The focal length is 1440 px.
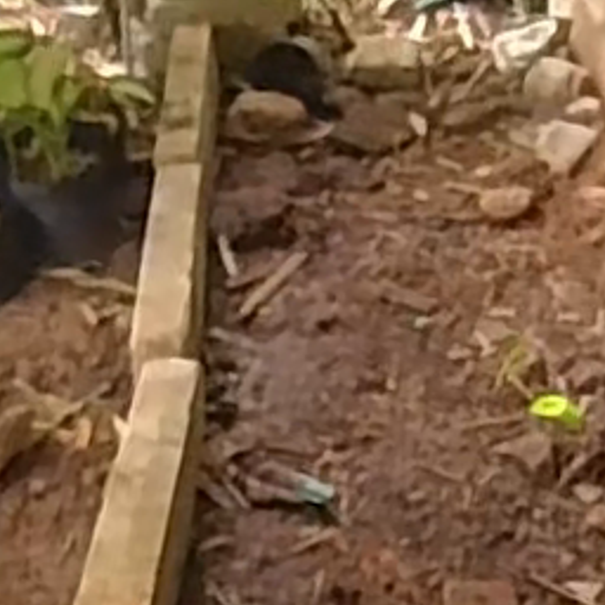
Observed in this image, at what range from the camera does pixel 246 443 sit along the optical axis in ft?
5.915

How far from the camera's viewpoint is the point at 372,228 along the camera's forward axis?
7.443 feet

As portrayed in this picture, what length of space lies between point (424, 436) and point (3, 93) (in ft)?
3.237

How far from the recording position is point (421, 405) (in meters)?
1.857

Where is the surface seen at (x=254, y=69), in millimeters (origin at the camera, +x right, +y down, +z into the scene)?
(-89, -428, 2678)

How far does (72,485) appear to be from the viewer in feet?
5.955

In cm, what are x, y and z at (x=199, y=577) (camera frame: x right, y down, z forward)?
(-11.5, 30.7, 160.1)

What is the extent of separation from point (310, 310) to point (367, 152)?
49.0 centimetres

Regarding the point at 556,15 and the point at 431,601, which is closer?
the point at 431,601

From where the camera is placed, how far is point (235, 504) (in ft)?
5.630

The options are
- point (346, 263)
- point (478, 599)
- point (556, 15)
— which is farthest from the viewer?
point (556, 15)

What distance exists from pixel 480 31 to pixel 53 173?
36.87 inches

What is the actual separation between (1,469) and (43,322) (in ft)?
1.447

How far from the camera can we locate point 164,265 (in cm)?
197.4

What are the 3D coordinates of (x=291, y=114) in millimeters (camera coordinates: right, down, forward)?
(-19, -340, 2635)

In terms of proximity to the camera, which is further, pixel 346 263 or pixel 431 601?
pixel 346 263

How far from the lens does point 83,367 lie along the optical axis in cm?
209.7

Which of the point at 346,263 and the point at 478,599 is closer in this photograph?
the point at 478,599

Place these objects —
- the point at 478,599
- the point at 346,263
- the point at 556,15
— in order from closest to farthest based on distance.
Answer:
the point at 478,599
the point at 346,263
the point at 556,15

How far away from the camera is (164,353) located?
5.883ft

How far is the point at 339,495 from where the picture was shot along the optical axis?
5.609ft

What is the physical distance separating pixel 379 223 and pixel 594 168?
35.9 cm

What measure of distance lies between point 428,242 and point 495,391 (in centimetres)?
42.6
